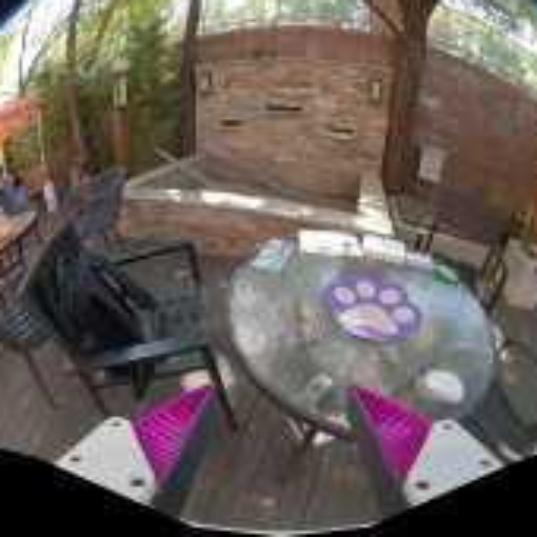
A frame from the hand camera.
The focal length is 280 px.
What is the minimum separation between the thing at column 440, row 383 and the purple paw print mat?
115 mm

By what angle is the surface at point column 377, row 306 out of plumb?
90°

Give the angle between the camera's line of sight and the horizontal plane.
34°

